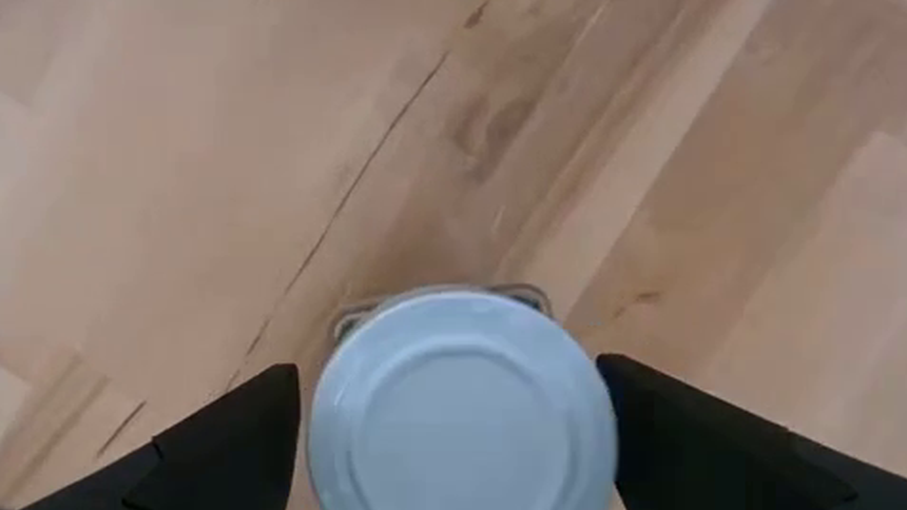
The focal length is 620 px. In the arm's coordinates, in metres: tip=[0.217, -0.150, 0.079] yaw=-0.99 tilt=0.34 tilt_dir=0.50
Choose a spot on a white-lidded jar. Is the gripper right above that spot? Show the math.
White-lidded jar: at (461, 432)
Going straight down, the gripper lands at: (442, 388)
Gap right in the image ≈ 0.001 m
Gap up in the image ≈ -0.003 m
Image right, in the arm's axes = (cos(yaw), sin(yaw)) = (cos(-0.99), sin(-0.99)) = (0.549, -0.836)
Image up, in the arm's axes = (-sin(yaw), cos(yaw)) = (0.836, 0.549)
Move = gap right × image right + gap up × image up = 0.001 × (0.549, -0.836) + (-0.003) × (0.836, 0.549) = (-0.002, -0.002) m
Target = tip + move = (0.217, -0.150) + (-0.002, -0.002) = (0.215, -0.152) m
Distance to move = √((-0.002)² + (-0.002)²) = 0.003 m
Lined up (within 0.02 m)? 0.003 < 0.02, so yes
